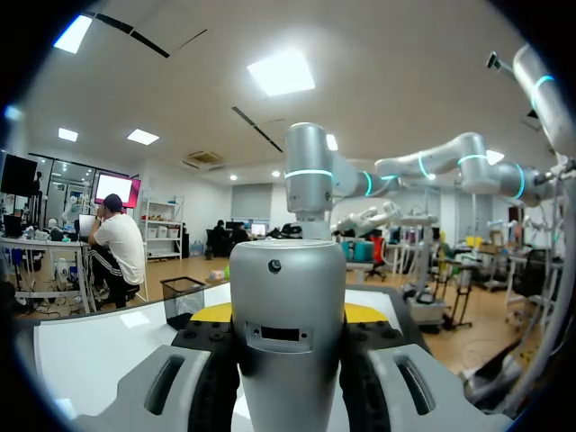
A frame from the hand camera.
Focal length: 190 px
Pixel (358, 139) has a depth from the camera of 2976 millimetres.
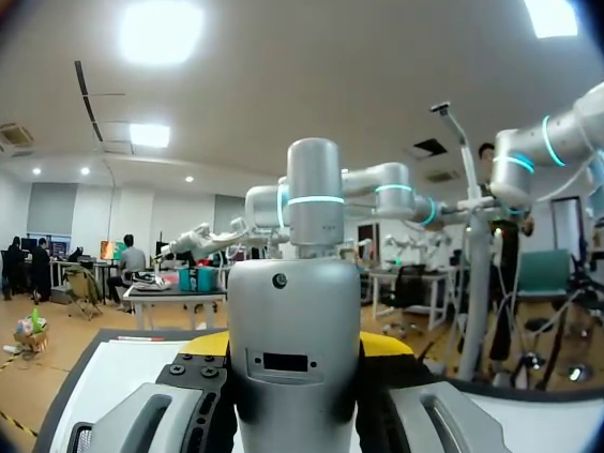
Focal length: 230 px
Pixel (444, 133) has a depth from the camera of 2412 millimetres.
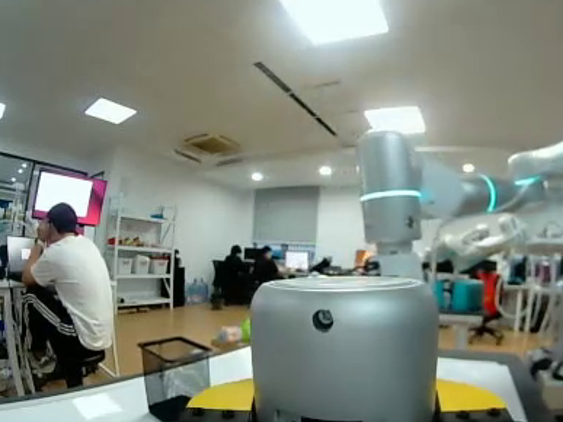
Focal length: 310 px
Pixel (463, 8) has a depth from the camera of 1432 millimetres.
